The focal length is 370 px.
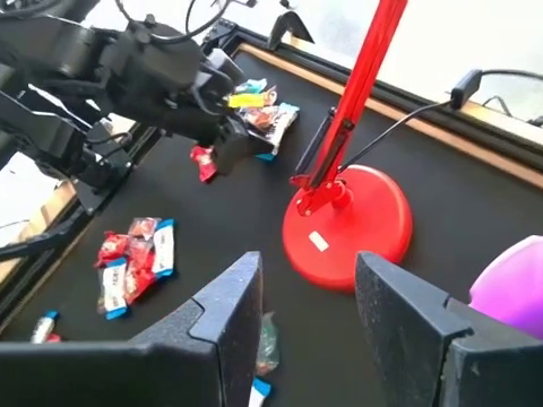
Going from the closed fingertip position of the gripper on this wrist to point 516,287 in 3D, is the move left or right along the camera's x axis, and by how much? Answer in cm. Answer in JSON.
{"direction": "right", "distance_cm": 16.3}

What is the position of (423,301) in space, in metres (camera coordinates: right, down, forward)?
(0.030, 0.019, 0.072)

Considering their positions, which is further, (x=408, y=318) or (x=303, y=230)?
(x=303, y=230)

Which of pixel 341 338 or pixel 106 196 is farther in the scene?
pixel 106 196

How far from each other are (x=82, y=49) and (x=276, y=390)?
41.0cm

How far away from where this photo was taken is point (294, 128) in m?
0.537

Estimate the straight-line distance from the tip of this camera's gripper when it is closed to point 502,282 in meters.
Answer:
0.189

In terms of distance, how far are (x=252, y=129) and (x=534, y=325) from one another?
1.286ft

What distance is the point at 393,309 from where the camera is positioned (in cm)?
7.9

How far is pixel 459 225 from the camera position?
1.213ft

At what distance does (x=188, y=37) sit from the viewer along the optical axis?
359 mm

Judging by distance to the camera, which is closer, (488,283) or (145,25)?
(488,283)

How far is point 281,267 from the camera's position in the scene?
454mm

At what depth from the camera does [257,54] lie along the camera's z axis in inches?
25.52

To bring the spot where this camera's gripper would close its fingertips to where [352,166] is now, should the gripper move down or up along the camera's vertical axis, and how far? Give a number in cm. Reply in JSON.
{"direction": "up", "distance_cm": 6.2}

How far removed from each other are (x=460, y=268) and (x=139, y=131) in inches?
23.62

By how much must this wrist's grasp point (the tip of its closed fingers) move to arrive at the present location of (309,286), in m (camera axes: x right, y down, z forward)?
(0.031, 0.078, 0.316)

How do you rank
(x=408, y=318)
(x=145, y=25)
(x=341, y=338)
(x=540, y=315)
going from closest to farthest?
(x=408, y=318)
(x=540, y=315)
(x=145, y=25)
(x=341, y=338)

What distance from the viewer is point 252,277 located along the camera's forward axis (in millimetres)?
84

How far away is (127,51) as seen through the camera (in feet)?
1.134

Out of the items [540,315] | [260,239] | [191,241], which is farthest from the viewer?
[191,241]

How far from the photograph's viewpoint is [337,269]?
387mm

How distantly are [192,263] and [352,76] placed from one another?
1.129ft

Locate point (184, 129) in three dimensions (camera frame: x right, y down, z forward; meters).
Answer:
(-0.103, -0.088, 0.441)

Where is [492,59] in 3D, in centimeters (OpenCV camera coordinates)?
(85.7, -55.9, 139.1)

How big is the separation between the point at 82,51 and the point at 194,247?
28.5 centimetres

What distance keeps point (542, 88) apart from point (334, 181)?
1.294 metres
